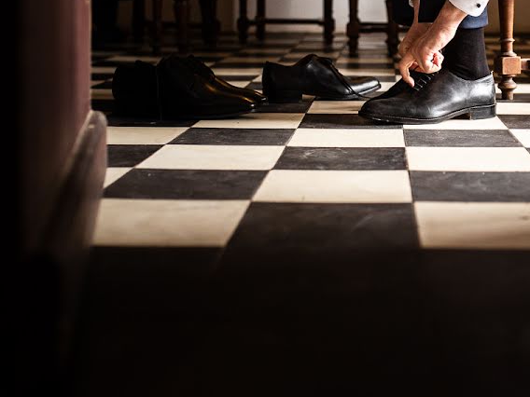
Could you figure out which of the black floor tile located at (x=323, y=227) and the black leather dress shoe located at (x=436, y=101) is farther away? The black leather dress shoe.
Could you figure out which of the white floor tile located at (x=506, y=226) and the surface at (x=415, y=305) is farther away? The white floor tile located at (x=506, y=226).
Could you figure out which of the surface at (x=506, y=294) and the surface at (x=324, y=97) is farther away? The surface at (x=324, y=97).
From the viewpoint of this shot, is the surface at (x=230, y=323) under 60 centimetres away? no
Any idea how far the black leather dress shoe located at (x=436, y=101) is from the white floor tile located at (x=506, y=226)? About 72 centimetres.
Checking: how far is the black floor tile located at (x=323, y=227) from the surface at (x=506, y=294)? Just about 29 centimetres.
